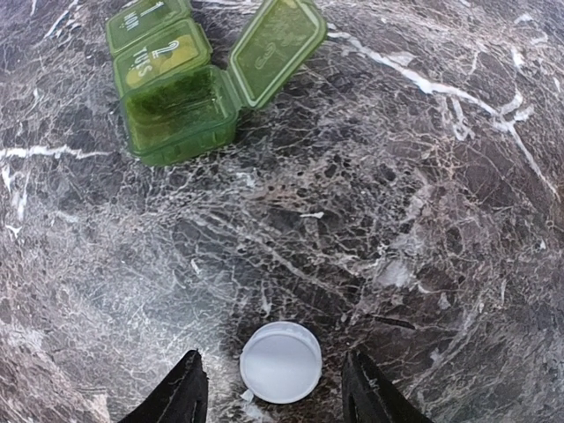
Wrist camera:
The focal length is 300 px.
Work out how far the surface at (x=406, y=252) is from the camera's viewpoint. Roughly is fine.
=> 11 cm
Work out how far the surface at (x=402, y=382) is from the camera's viewpoint. Roughly is fine.
=> 10 cm
Work out how far the surface at (x=419, y=315) is from the camera's viewpoint. Roughly is fine.
=> 10 cm
Work out how far the surface at (x=478, y=326) is from the camera's viewpoint. Roughly is fine.
=> 10 cm
